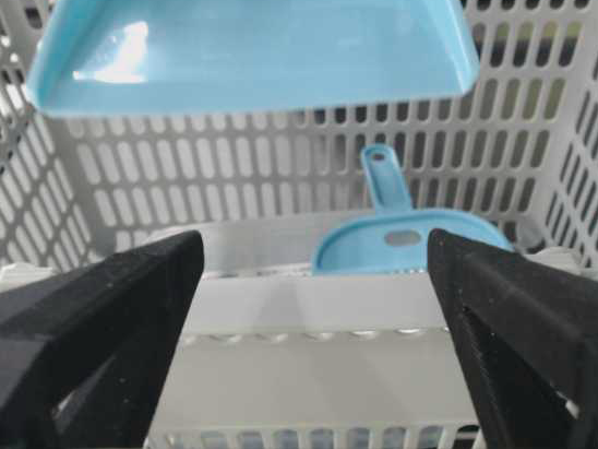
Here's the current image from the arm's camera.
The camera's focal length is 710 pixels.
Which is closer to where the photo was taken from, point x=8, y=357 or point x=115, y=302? Point x=8, y=357
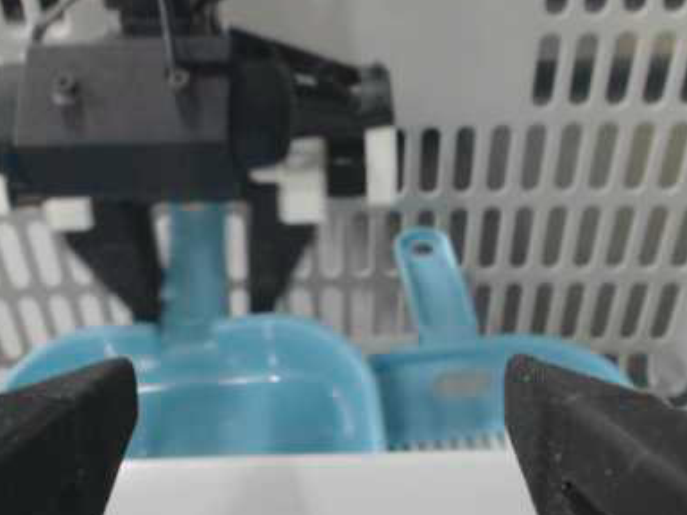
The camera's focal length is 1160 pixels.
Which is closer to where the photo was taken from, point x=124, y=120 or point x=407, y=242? Point x=124, y=120
